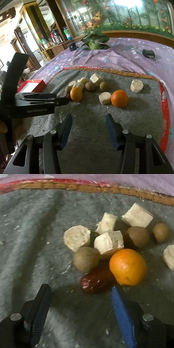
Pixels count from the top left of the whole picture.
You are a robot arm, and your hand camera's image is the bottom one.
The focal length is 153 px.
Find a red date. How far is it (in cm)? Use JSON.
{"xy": [97, 281], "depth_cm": 12.0}
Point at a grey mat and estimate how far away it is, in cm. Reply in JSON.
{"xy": [13, 264], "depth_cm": 12.9}
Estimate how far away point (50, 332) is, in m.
0.11
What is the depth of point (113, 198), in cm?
18.0
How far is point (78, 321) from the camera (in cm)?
11.5
